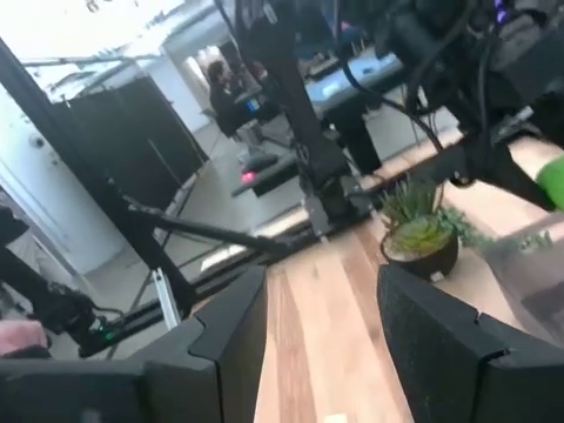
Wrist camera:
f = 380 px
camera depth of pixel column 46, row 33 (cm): 396
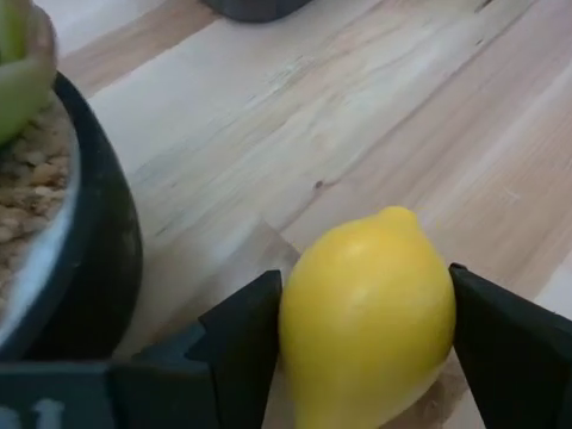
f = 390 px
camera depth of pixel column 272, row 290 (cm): 9
